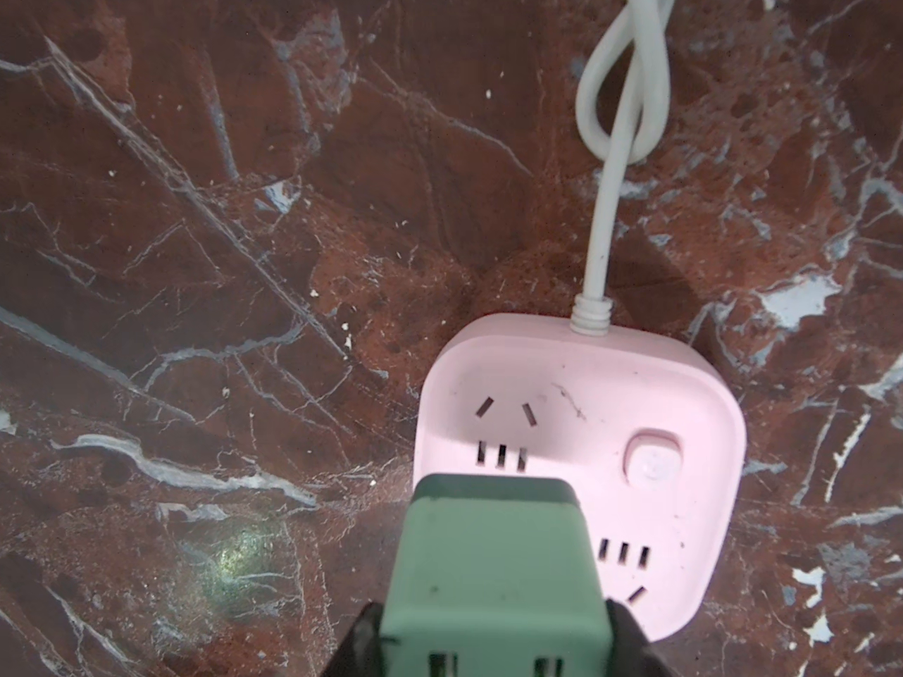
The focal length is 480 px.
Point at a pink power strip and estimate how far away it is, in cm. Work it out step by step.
Location: (615, 414)
Opposite edges: (448, 343), (725, 530)
Size in the image = sqrt((725 - 448)^2 + (530 - 343)^2) = 334 px
Physical size ≈ 9.9 cm
Distance from the camera = focal length * physical size / size in the image = 480 * 9.9 / 334 = 14.2 cm
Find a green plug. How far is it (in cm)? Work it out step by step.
Location: (498, 635)
Opposite edges: (386, 603), (606, 611)
Size in the image = sqrt((606 - 386)^2 + (611 - 603)^2) = 220 px
Physical size ≈ 3.8 cm
Distance from the camera = focal length * physical size / size in the image = 480 * 3.8 / 220 = 8.3 cm
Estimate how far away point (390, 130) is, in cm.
15.4
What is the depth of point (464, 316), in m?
0.168
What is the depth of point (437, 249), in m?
0.163
